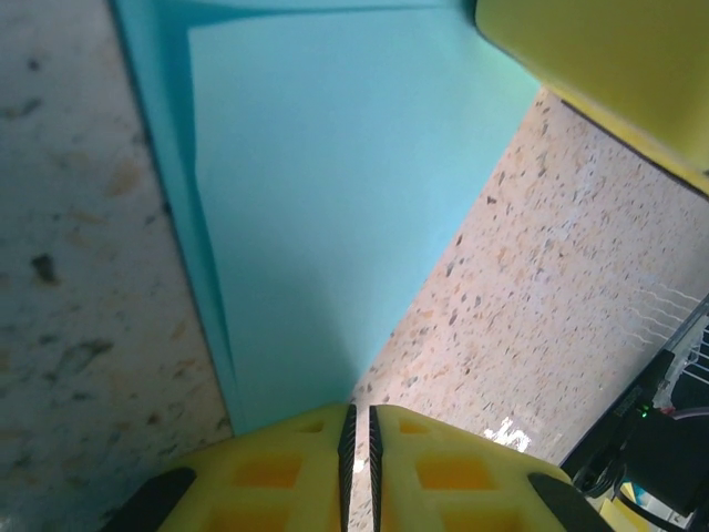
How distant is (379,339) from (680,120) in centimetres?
6.2

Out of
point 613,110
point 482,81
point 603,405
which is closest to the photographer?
point 613,110

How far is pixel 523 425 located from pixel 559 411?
0.164 feet

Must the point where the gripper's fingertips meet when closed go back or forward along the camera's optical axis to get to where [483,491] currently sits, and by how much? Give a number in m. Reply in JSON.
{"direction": "back", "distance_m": 0.035}

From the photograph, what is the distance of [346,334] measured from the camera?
0.271 ft

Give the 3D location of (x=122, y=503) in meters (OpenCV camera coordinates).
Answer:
(-0.035, 0.036, 0.064)

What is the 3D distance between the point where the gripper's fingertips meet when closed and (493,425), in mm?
92

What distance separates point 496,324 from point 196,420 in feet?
0.296

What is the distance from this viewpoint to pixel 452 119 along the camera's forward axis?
0.253ft

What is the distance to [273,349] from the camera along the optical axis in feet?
0.235

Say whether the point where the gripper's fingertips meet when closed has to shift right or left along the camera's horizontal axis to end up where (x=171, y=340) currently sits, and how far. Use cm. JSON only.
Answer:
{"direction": "left", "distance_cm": 2.6}

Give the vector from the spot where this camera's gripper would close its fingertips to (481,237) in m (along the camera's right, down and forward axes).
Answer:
(0.028, -0.041, 0.008)

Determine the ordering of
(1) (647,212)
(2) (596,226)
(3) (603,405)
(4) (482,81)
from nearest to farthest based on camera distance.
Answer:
1. (4) (482,81)
2. (2) (596,226)
3. (1) (647,212)
4. (3) (603,405)

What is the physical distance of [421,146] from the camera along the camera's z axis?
0.075m

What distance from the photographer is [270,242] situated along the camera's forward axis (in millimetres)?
62

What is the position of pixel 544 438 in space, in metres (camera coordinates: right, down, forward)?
(0.103, 0.093, 0.231)

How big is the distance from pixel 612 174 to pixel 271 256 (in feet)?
0.412

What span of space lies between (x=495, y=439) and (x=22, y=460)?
0.163 meters

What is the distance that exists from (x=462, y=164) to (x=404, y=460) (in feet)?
0.180

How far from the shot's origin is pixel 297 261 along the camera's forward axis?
0.220 feet

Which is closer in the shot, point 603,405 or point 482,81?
point 482,81

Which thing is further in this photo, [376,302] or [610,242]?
[610,242]

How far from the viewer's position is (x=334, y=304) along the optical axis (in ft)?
0.252

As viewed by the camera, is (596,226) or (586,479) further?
(586,479)

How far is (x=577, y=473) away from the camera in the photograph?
31.0 cm

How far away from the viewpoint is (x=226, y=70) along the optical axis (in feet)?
0.160

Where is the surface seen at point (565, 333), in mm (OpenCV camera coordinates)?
(87, 28, 177)
